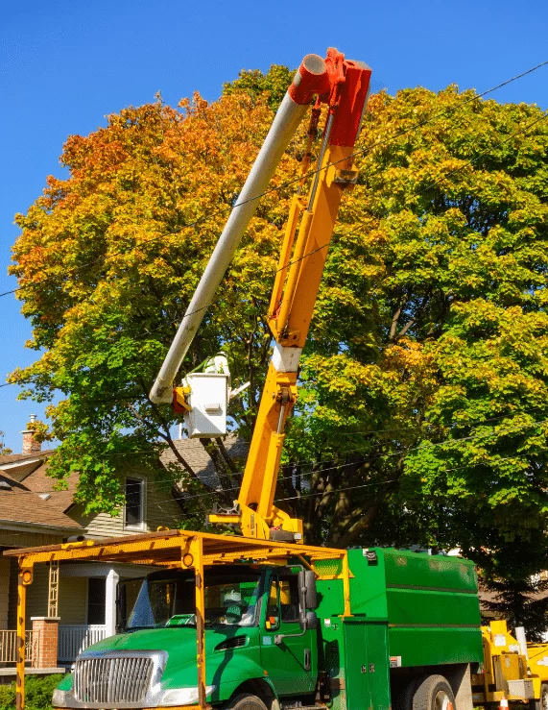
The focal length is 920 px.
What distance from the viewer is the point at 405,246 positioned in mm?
23547

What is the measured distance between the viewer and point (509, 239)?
942 inches

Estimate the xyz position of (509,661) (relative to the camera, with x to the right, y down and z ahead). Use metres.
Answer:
(4.05, 5.27, 15.91)

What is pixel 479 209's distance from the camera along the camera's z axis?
997 inches

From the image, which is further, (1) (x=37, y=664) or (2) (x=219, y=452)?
(2) (x=219, y=452)

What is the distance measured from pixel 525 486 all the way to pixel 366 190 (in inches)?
359

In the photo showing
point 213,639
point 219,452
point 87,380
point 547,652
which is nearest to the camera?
point 213,639

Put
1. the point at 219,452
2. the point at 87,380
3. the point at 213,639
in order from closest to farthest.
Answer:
1. the point at 213,639
2. the point at 87,380
3. the point at 219,452

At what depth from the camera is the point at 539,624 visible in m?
28.5

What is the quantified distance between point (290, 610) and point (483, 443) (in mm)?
11016

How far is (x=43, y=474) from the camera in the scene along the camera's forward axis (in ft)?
94.6

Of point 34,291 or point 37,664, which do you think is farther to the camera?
point 34,291

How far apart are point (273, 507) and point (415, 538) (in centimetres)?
1612

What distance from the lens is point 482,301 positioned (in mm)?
22422

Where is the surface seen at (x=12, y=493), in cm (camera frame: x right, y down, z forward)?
(-699, 370, 2475)

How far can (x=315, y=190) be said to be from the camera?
1208cm

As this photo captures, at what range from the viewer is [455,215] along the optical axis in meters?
24.0

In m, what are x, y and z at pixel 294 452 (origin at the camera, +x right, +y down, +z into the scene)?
(0.48, 2.30, 21.94)

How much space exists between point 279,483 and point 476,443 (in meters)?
5.83

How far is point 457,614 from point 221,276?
6430mm

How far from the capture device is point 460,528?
26469 mm

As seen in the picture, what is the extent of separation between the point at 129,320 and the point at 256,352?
126 inches
